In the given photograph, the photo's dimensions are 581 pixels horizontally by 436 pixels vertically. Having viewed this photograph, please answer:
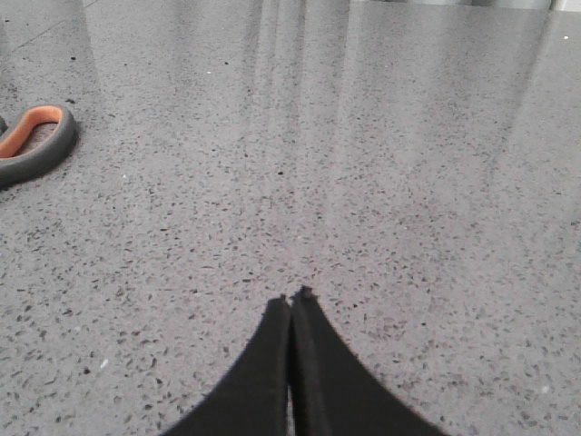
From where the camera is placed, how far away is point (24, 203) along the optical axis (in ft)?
0.71

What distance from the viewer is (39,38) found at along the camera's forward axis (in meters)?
0.41

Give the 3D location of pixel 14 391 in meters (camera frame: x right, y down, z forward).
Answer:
(-0.088, 0.057, 0.140)

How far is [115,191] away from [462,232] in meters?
0.17

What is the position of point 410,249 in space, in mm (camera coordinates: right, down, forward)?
(53, 18, 201)

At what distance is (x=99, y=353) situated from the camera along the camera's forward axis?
0.15 metres

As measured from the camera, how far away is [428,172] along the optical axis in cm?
25.3

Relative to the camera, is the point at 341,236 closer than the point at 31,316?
No

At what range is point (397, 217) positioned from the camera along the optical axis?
8.61 inches

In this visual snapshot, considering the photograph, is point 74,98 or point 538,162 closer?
point 538,162

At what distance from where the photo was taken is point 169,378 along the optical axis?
0.479ft

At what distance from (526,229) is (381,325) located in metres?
0.10

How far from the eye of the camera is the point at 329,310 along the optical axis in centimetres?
17.1

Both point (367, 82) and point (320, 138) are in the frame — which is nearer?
point (320, 138)

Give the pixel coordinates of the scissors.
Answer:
(32,141)

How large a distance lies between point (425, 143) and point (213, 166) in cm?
13.2

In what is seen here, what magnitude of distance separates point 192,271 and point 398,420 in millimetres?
134

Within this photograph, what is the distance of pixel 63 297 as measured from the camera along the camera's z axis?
171 mm
